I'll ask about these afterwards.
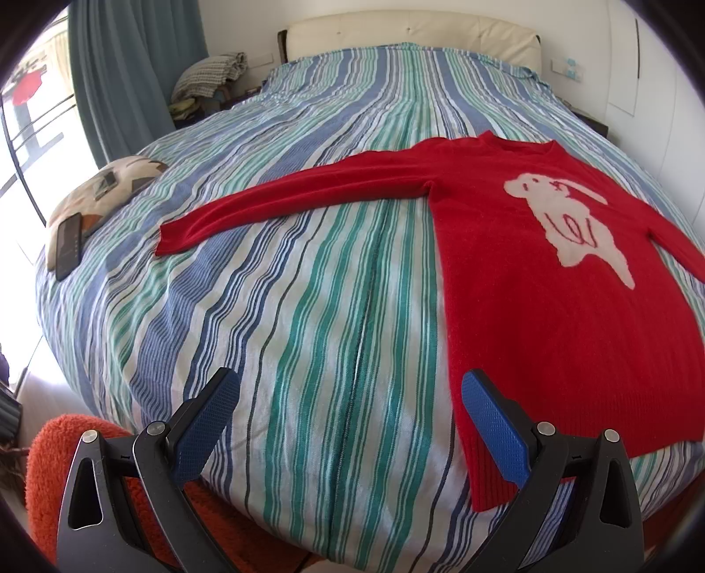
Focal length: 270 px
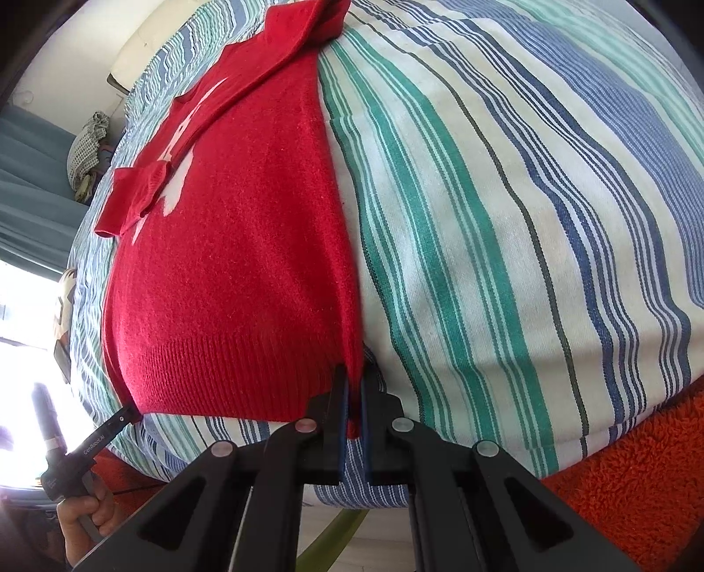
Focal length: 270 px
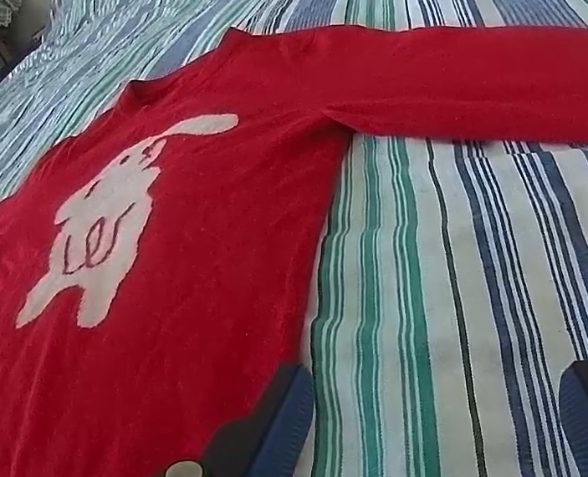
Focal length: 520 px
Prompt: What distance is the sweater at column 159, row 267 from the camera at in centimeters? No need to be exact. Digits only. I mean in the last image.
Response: 29

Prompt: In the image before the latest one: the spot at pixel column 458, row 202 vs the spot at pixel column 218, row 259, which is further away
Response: spot at pixel column 218, row 259

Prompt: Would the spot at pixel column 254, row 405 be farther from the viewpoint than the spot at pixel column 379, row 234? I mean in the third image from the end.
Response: No

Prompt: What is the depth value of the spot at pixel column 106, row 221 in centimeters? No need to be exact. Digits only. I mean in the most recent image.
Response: 37

